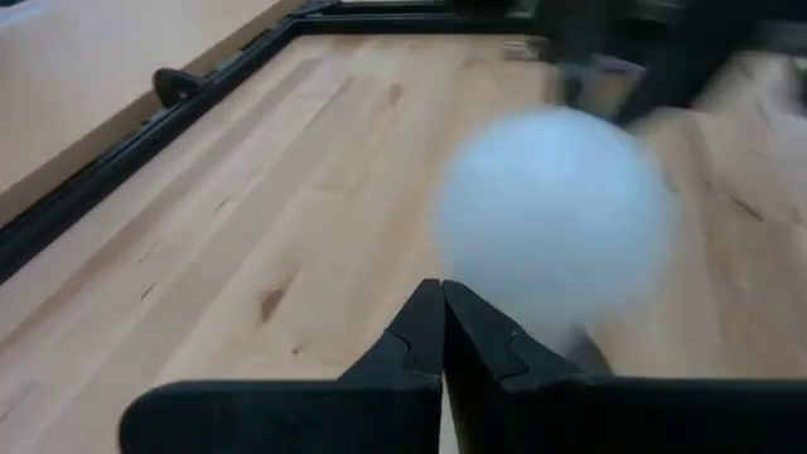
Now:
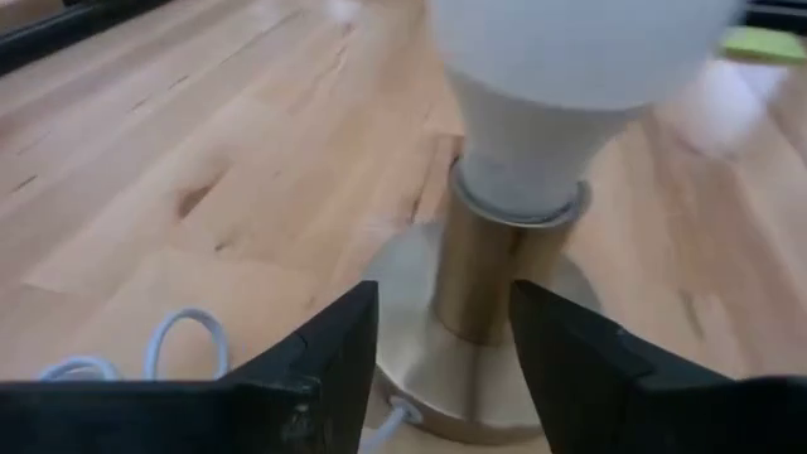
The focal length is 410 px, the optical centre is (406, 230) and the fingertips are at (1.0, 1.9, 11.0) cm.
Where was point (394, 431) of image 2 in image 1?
out of view
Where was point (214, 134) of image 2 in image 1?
[285, 231]
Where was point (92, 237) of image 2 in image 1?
[193, 349]
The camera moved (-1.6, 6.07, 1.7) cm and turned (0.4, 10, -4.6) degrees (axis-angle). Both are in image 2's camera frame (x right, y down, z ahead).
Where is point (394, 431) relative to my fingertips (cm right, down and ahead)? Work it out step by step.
Same point in image 1: out of view, so can't triangulate
Estimated depth: about 15.4 cm
Right of the camera = (x - centre x) * depth / focal length = (394 - 406) * 15.4 / 410 = -0.5 cm
Down from the camera = (y - centre y) * depth / focal length = (431 - 230) * 15.4 / 410 = 7.5 cm
From the fingertips = (right, down, depth) - fingertips = (-0.5, 7.5, 15.4) - (1.0, 1.9, 11.0) = (-1.5, 5.6, 4.4) cm
Between the fingers? no
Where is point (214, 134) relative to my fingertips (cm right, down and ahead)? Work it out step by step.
Same point in image 1: (285, 231)
Lens distortion: small
Without the rotation = (285, 231) rotated by (-0.4, -10, 4.6) degrees = (202, 221)
Parallax in y = 221 - 134 = 87 px
Pixels from centre = 221 - 230 = -9 px
Depth = (focal length * move down - pixels from centre * move ahead) / parallax = (410 * 6.07 - (-9) * 1.7) / 87 = (2488.7 - (-15.3)) / 87 = 2504 / 87 = 28.8 cm
Right of the camera = (x - centre x) * depth / focal length = (214 - 406) * 28.8 / 410 = -13.5 cm
Down from the camera = (y - centre y) * depth / focal length = (134 - 230) * 28.8 / 410 = -6.7 cm
From the fingertips = (right, down, depth) - fingertips = (-13.5, -6.7, 28.8) - (1.0, 1.9, 11.0) = (-14.5, -8.6, 17.8) cm
Between the fingers? no
